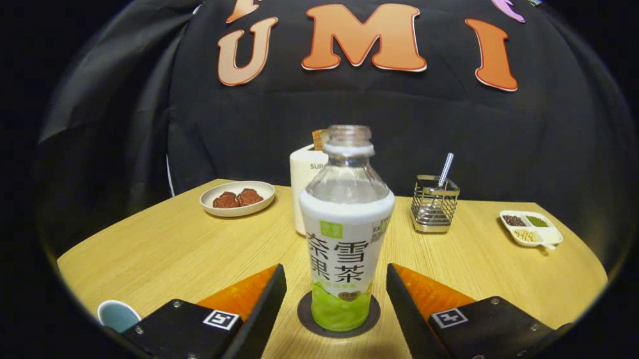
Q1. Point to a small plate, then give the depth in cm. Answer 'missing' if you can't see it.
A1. column 237, row 198, 47.3 centimetres

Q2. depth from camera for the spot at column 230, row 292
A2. About 9.9 centimetres.

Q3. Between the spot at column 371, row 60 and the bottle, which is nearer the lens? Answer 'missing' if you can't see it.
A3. The bottle.

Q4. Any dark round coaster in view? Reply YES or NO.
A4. YES.

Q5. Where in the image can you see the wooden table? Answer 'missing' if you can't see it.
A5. column 178, row 246

